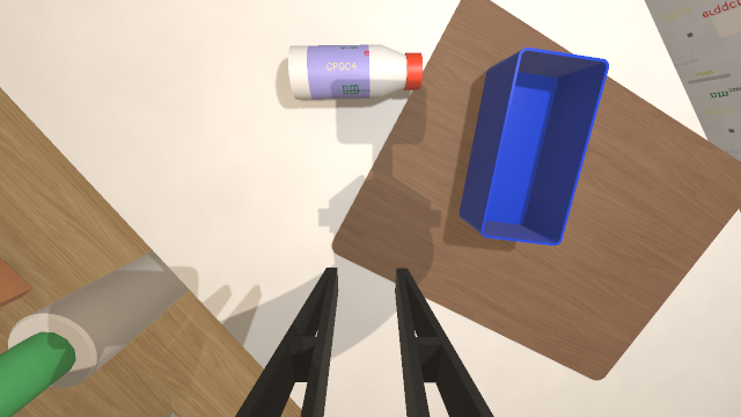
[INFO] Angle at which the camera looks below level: 77°
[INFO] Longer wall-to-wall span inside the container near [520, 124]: 14.6 centimetres
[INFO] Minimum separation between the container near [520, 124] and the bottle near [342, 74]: 6.4 centimetres
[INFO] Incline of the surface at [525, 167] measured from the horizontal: 0°
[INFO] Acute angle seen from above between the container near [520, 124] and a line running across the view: 83°
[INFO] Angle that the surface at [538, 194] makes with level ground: 90°
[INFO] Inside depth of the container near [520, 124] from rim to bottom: 6.0 centimetres
